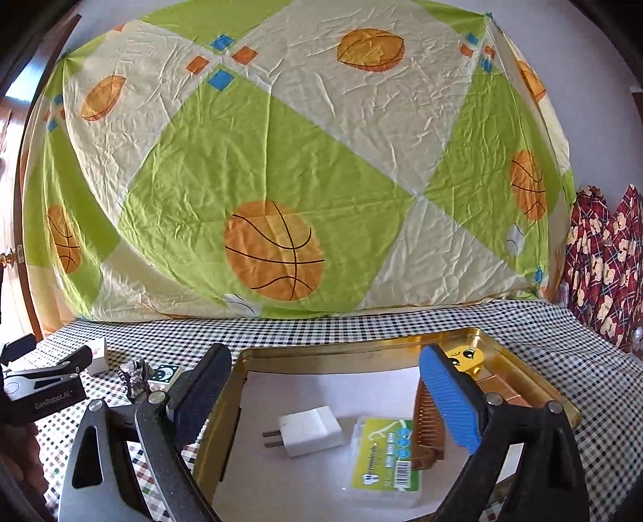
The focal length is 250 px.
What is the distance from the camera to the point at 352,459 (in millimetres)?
135

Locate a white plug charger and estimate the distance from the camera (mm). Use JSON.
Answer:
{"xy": [308, 431], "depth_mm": 169}

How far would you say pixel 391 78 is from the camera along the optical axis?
0.321 meters

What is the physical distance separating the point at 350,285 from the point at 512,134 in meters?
0.495

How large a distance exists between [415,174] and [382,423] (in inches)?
14.34

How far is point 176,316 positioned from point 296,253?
0.279 meters

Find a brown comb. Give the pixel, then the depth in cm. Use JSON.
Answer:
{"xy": [430, 426], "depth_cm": 14.1}

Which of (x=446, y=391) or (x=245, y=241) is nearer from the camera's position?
(x=446, y=391)

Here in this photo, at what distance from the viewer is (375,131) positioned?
1.132 feet

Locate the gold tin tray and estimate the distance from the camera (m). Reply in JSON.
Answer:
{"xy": [322, 352], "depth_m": 0.260}

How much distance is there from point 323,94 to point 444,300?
42.5 centimetres

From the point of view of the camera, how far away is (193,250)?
362 millimetres

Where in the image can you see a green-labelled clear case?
(388, 454)

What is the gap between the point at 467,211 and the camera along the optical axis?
38.8cm

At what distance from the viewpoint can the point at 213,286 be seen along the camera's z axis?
387mm

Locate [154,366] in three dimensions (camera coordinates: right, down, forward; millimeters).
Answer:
(-246, 131, 280)

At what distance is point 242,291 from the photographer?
0.388 meters

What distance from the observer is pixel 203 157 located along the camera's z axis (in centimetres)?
32.5

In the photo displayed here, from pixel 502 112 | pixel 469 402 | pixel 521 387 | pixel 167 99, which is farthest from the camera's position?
pixel 502 112

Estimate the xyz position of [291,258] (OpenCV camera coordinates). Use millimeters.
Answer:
(-50, -28, 380)

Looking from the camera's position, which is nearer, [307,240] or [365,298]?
[307,240]
